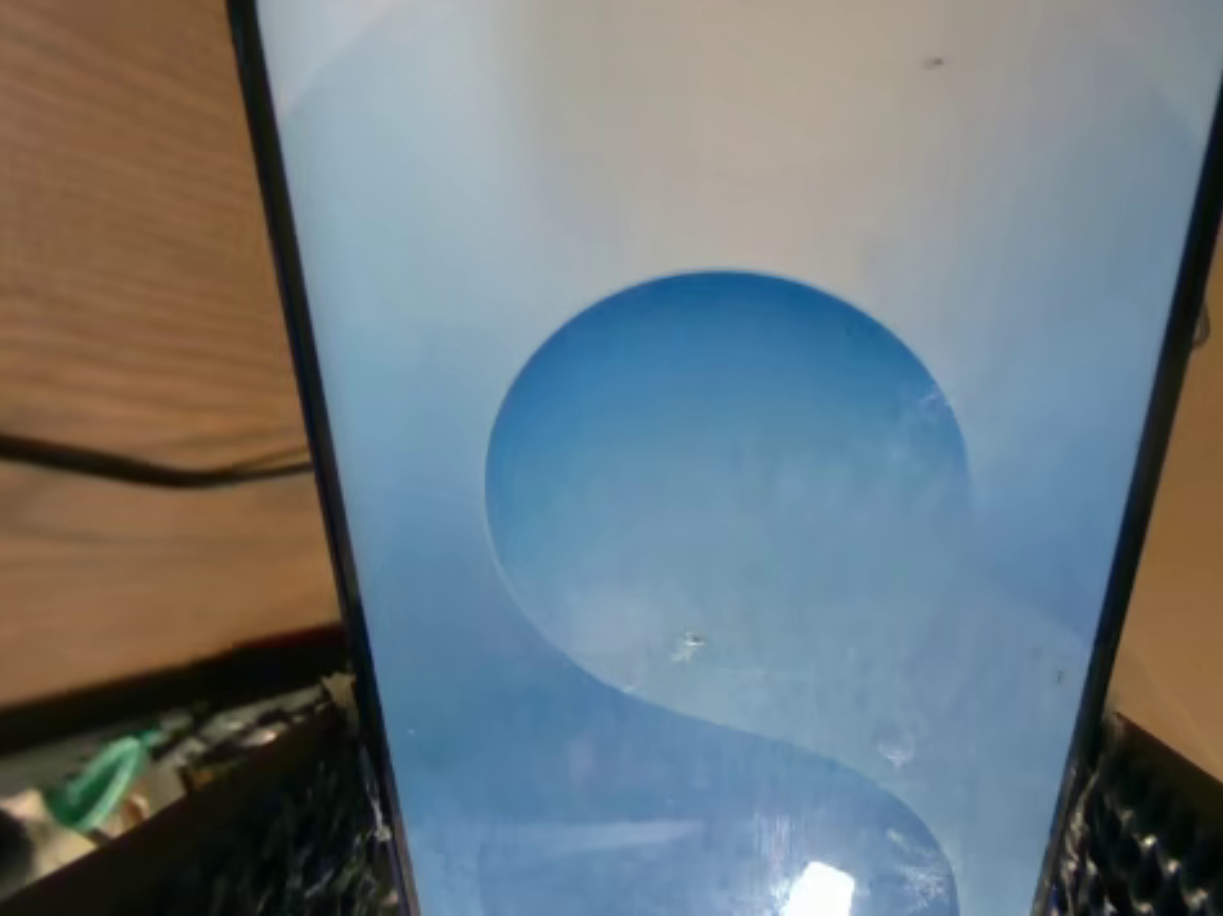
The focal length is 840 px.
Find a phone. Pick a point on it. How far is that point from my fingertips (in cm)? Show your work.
Where the fingertips would meet: pixel (725, 749), depth ≈ 9.5 cm
Phone: pixel (741, 248), depth ≈ 6.5 cm
Ahead = object depth - fingertip depth = 6.5 - 9.5 = -3.0 cm
Right of the fingertips ≈ 0.2 cm
Down from the fingertips ≈ -4.9 cm
Total distance = √(ahead² + right² + down²) = √((-3.0)² + 0.2² + (-4.9)²) = 5.7 cm
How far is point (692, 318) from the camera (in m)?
0.07
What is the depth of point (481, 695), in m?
0.08
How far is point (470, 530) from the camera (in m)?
0.07
